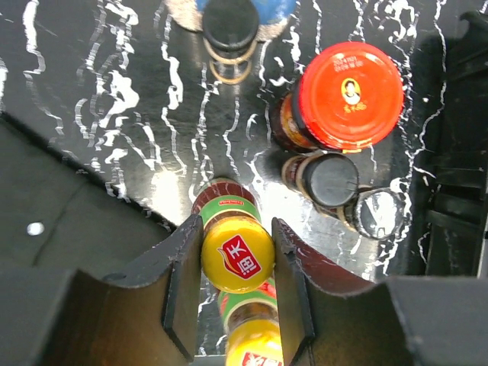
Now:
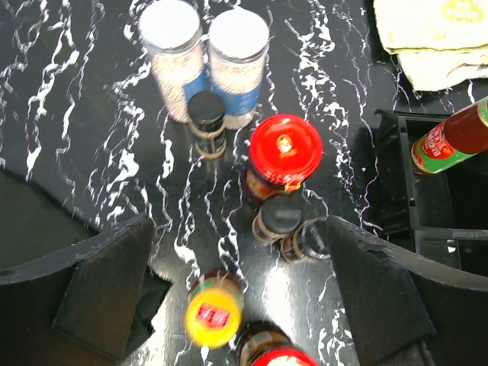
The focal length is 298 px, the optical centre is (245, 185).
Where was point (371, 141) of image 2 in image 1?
[443, 59]
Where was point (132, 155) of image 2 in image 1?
[128, 80]
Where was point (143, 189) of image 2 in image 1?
[147, 126]
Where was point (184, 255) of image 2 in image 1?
hidden
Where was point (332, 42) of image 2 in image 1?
out of view
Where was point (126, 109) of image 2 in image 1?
[109, 7]
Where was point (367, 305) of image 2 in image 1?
on the gripper
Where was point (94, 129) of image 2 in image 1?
[72, 40]
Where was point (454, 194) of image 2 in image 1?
out of view
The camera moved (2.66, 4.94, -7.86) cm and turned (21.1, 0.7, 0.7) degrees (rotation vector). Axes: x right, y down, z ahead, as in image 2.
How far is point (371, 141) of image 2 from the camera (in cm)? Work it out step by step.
Match in image 1: (443, 59)
Lens distortion: small
Corrected for the turn = (443, 59) rotated by (-21.1, -0.7, -0.7) degrees = (422, 174)
Shift in x = 422 - 371 = 51 px
Pixels from centre = 422 - 245 = 177 px
Depth = (focal length * move right - pixels from centre * move ahead) / shift = (298 * 2.66 - 177 * (-7.86)) / 51 = (792.68 - (-1391.22)) / 51 = 2183.9 / 51 = 42.8 cm
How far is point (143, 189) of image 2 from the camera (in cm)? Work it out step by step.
Match in image 1: (147, 126)
Lens distortion: small
Corrected for the turn = (147, 126) rotated by (-21.1, -0.7, -0.7) degrees = (143, 238)
Shift in y = 238 - 189 = 49 px
Pixels from centre = 238 - 185 = 53 px
Depth = (focal length * move down - pixels from centre * move ahead) / shift = (298 * 4.94 - 53 * (-7.86)) / 49 = (1472.12 - (-416.58)) / 49 = 1888.7 / 49 = 38.5 cm
